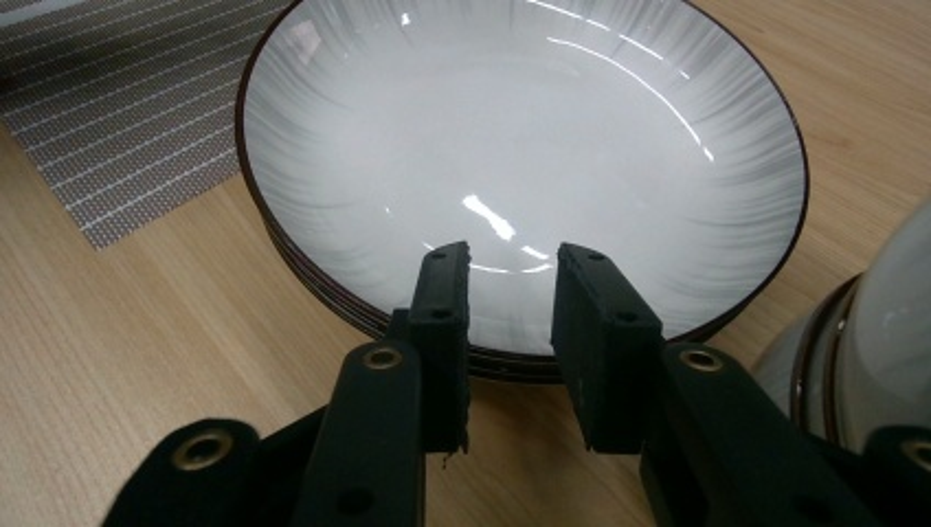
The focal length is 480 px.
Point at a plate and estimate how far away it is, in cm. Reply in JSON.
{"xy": [517, 141], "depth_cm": 19.7}
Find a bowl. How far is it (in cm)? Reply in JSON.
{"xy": [877, 330], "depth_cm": 8.1}
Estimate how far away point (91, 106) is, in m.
0.20
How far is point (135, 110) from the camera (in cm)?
20.4
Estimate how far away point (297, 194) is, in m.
0.15
